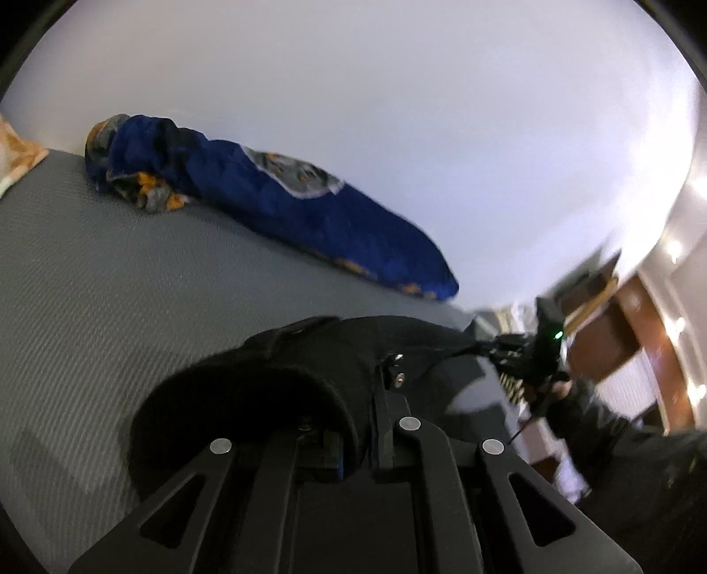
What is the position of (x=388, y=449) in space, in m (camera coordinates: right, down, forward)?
(0.009, 0.043, 0.068)

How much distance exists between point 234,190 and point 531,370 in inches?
15.93

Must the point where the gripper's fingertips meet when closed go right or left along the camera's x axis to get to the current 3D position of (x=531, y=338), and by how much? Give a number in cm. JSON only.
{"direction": "right", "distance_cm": 24.7}

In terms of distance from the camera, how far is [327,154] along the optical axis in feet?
1.225

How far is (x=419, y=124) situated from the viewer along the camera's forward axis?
14.58 inches

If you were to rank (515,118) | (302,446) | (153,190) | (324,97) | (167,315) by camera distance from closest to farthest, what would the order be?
1. (302,446)
2. (167,315)
3. (153,190)
4. (324,97)
5. (515,118)

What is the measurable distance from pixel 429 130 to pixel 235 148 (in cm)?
31.7

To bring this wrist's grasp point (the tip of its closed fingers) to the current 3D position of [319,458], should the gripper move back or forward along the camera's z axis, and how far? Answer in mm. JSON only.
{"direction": "back", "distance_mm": 66}

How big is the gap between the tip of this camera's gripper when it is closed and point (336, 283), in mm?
258

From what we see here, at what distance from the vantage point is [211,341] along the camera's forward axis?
0.197 metres

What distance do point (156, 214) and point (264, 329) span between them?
16.6 cm

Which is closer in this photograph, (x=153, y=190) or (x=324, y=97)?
(x=153, y=190)

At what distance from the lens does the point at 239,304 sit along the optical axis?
239mm

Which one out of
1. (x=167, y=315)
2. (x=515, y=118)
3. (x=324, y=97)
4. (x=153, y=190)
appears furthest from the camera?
(x=515, y=118)

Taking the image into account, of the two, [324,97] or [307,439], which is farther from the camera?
[324,97]

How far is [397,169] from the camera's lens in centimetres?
43.4

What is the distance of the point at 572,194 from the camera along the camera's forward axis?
0.616 metres

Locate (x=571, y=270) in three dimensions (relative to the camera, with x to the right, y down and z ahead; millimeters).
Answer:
(1205, -151, 1150)

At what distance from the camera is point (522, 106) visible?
0.357 meters

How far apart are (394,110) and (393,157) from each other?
3.45 inches

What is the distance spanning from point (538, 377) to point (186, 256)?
401 mm

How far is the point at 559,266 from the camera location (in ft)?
3.376

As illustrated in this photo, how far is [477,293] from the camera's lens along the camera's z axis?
0.942m

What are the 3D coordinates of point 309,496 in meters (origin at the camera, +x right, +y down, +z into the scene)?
(-0.037, 0.160, 0.174)

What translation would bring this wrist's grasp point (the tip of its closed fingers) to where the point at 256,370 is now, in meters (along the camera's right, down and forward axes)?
(-0.030, -0.012, -0.053)

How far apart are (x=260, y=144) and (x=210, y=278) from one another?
22.1cm

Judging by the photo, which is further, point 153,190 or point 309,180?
point 309,180
